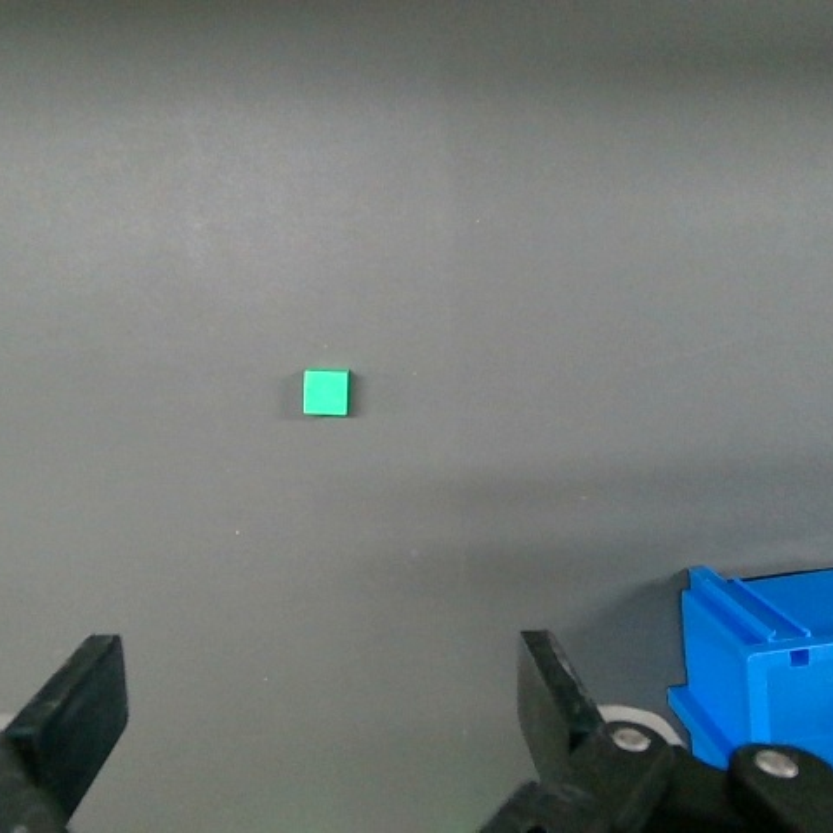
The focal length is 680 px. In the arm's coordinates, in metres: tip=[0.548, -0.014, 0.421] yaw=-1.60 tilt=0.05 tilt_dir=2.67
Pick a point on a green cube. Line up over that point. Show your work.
Green cube: at (323, 386)
Where the gripper would land: (365, 430)
Gap right in the image ≈ -0.032 m
Gap up in the image ≈ 0.041 m
Image right, in the arm's axes = (cos(yaw), sin(yaw)) = (cos(-1.60), sin(-1.60)) = (-0.029, -1.000)
Image up, in the arm's axes = (-sin(yaw), cos(yaw)) = (1.000, -0.029)
Move = gap right × image right + gap up × image up = -0.032 × (-0.029, -1.000) + 0.041 × (1.000, -0.029) = (0.042, 0.031) m
New position = tip + move = (0.548, -0.014) + (0.042, 0.031) = (0.590, 0.017) m
Distance to move = √(0.042² + 0.031²) = 0.052 m
Lined up before the move (within 0.02 m)? 0.052 ≥ 0.02, so no
